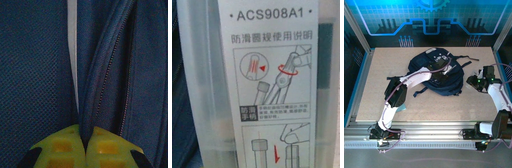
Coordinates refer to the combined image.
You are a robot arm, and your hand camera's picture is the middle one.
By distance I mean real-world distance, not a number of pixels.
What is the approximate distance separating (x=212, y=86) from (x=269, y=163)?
0.029m

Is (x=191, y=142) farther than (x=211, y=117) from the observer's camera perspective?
Yes

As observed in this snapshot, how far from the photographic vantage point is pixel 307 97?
0.061 m

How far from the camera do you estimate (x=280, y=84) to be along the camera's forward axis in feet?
0.199

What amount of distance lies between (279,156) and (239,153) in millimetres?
12

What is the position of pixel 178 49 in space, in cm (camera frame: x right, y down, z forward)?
(-6.8, -3.0, 20.1)

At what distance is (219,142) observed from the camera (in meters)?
0.067

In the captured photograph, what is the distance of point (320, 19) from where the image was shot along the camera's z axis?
0.056 m

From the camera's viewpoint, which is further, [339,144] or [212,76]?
[339,144]

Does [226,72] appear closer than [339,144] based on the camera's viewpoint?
Yes

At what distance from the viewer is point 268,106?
0.062m

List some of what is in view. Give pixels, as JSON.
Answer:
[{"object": "clear plastic compass box", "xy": [269, 102]}]

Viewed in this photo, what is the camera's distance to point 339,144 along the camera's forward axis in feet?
0.627

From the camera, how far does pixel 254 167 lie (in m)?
0.067

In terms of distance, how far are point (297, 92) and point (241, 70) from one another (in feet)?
0.054

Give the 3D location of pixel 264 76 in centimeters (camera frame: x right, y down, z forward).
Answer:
(0.2, -0.2, 6.1)

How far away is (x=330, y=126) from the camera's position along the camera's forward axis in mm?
63
